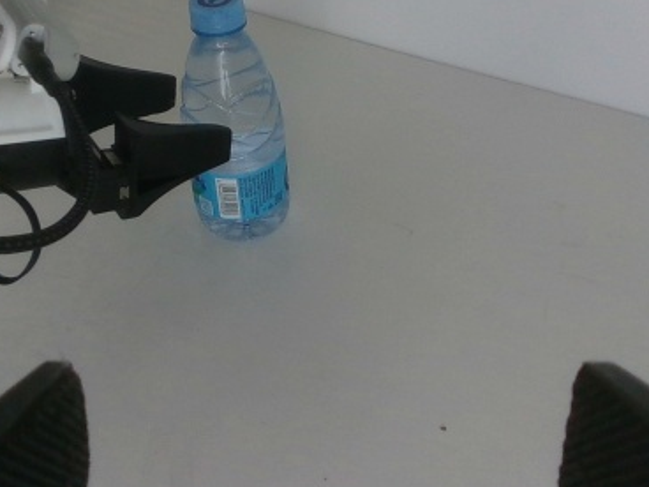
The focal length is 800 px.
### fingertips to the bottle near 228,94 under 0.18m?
No

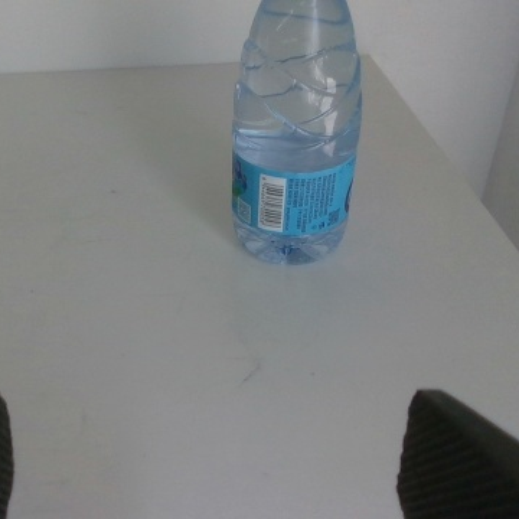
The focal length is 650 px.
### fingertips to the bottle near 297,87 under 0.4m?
Yes

